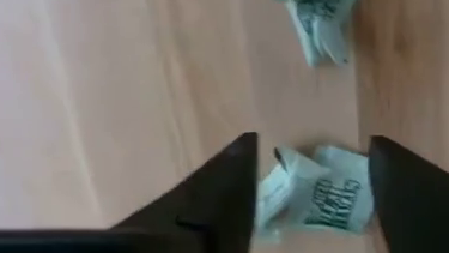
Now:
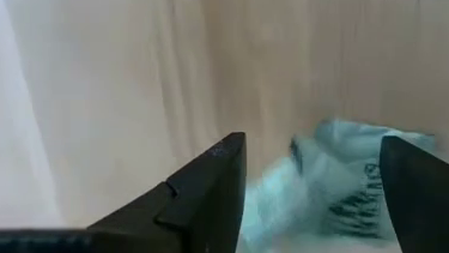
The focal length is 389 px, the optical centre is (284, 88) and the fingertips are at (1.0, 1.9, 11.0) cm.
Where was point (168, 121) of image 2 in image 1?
[172, 155]
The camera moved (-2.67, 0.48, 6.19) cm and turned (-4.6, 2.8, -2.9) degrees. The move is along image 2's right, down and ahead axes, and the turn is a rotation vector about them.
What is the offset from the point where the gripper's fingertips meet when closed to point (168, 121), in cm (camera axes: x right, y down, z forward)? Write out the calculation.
Same point in image 1: (172, 155)
Lens distortion: small
Without the rotation = (172, 155) rotated by (4.6, -2.8, 2.9) degrees = (150, 118)
Disparity in x = 150 - 168 = -18 px
Pixels from centre = 150 - 284 = -134 px
Depth = (focal length × move right - pixels from centre × move ahead) / disparity = (389 × (-2.67) - (-134) × 6.19) / (-18) = (-1038.63 - (-829.46)) / (-18) = -209.17 / (-18) = 11.6 cm
Right of the camera = (x - centre x) × depth / focal length = (168 - 284) × 11.6 / 389 = -3.5 cm
Down from the camera = (y - centre y) × depth / focal length = (121 - 88) × 11.6 / 389 = 1.0 cm
From the fingertips = (right, down, depth) - fingertips = (-3.5, 1.0, 11.6) - (1.0, 1.9, 11.0) = (-4.5, -0.9, 0.6) cm
Between the fingers? maybe
